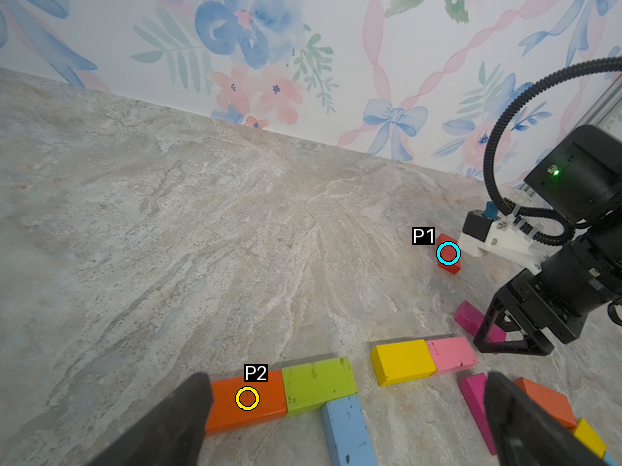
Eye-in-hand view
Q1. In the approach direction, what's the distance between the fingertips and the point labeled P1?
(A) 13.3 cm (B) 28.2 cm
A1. B

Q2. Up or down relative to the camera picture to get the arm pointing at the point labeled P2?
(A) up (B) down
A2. B

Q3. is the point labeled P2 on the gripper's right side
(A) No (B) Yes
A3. A

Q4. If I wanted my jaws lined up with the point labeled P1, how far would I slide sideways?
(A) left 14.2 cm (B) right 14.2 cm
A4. B

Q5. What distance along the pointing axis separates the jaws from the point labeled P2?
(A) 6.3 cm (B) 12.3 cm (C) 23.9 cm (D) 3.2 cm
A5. A

